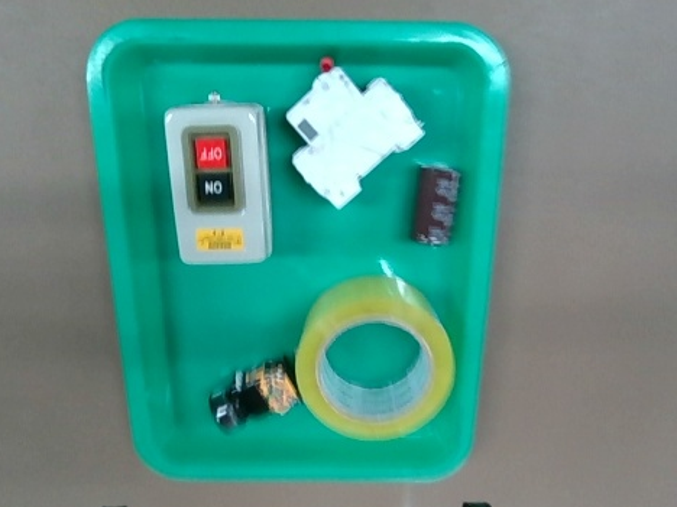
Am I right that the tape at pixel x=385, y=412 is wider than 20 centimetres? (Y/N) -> N.
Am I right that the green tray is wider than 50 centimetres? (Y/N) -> N.
